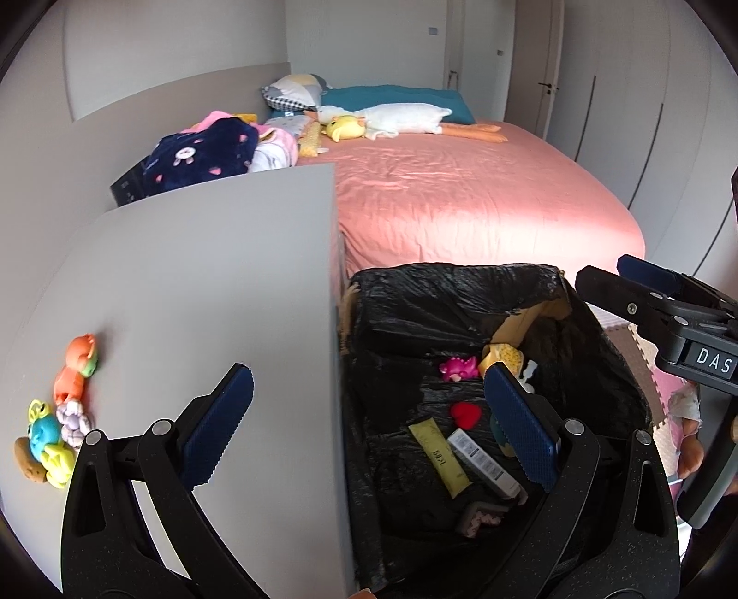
Estimate the distance that separates the tabletop seen at 194,286 and the pink bedsheet seen at 461,203. In inches, please. Reply in plain English.

The actual distance between the tabletop seen at 194,286 and the pink bedsheet seen at 461,203 is close to 33.7 inches.

How far does pixel 226,504 lie from the point of view of this shot? In inches, please. Reply in plain English.

The depth of pixel 226,504 is 4.4 inches.

What depth does the camera see the pink bedsheet seen at 461,203 at? In inches, please. Reply in plain English.

Looking through the camera, the pink bedsheet seen at 461,203 is about 34.7 inches away.

Distance of the tabletop seen at 194,286 from the lens? In inches, please. Reply in plain English.

The scene depth at the tabletop seen at 194,286 is 8.8 inches.

How far is pixel 364,342 from me, looking through this camera? In inches, please. Reply in plain English.

The camera sees pixel 364,342 at a depth of 14.1 inches.

